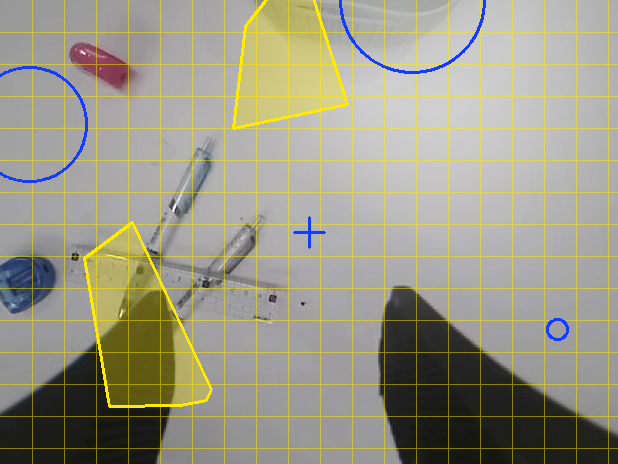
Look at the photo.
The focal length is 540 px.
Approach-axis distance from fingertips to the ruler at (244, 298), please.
0.227 meters more.
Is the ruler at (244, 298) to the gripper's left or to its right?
The answer is left.
